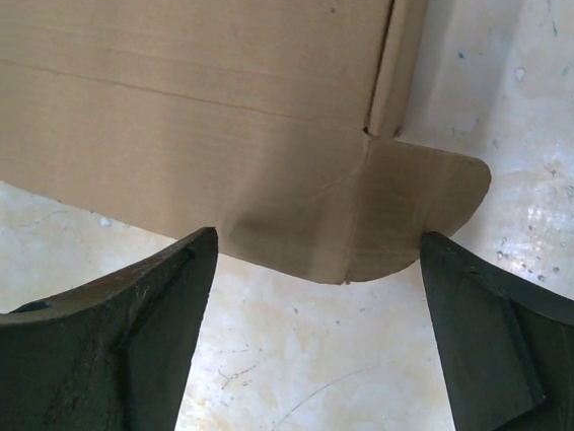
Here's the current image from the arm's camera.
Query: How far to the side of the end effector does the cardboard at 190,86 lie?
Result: left by 4.7 cm
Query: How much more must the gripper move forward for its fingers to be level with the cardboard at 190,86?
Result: 4.7 cm
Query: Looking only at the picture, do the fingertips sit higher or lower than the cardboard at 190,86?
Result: lower
